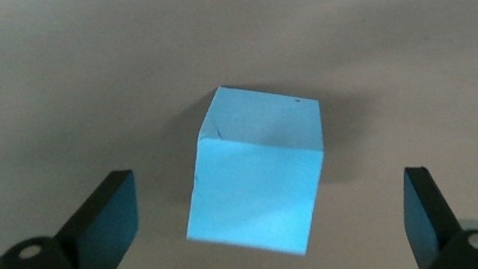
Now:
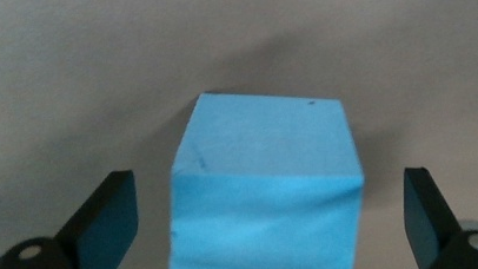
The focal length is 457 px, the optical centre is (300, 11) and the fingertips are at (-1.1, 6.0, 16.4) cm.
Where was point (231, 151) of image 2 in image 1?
[238, 127]
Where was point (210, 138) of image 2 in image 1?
[224, 118]
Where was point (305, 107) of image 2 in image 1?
[292, 103]
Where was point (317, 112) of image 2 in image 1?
[300, 107]
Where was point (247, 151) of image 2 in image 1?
[249, 129]
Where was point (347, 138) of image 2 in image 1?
[319, 126]
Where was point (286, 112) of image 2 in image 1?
[278, 105]
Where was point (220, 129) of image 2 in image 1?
[232, 112]
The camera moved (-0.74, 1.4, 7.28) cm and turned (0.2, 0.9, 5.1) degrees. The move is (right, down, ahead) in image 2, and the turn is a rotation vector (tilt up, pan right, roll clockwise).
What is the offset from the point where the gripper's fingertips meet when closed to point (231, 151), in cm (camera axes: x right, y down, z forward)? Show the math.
In image 1: (238, 127)
Lens distortion: small
With the camera's turn undone = (238, 127) rotated by (-0.2, -0.9, -5.1) degrees = (241, 134)
Shift in y = 134 - 151 = -17 px
Pixels from centre = 134 - 11 = 123 px
Depth = (focal length * move down - pixels from centre * move ahead) / shift = (457 * 1.4 - 123 * 7.28) / (-17) = (639.8 - 895.44) / (-17) = -255.64 / (-17) = 15.0 cm
Right of the camera = (x - centre x) * depth / focal length = (231 - 300) * 15.0 / 457 = -2.3 cm
Down from the camera = (y - centre y) * depth / focal length = (151 - 11) * 15.0 / 457 = 4.6 cm
From the fingertips = (right, down, depth) - fingertips = (-2.3, 4.6, 15.0) - (-1.1, 6.0, 16.4) = (-1.2, -1.4, -1.4) cm
Between the fingers? maybe
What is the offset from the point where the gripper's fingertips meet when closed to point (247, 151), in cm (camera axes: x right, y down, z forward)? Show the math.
In image 1: (249, 129)
Lens distortion: small, but there's too little parallax to triangulate reliably
Depth by eye ≈ 14.8 cm
Right of the camera = (x - centre x) * depth / focal length = (247 - 300) * 14.8 / 457 = -1.7 cm
Down from the camera = (y - centre y) * depth / focal length = (151 - 11) * 14.8 / 457 = 4.5 cm
From the fingertips = (right, down, depth) - fingertips = (-1.7, 4.5, 14.8) - (-1.1, 6.0, 16.4) = (-0.6, -1.5, -1.6) cm
Between the fingers? maybe
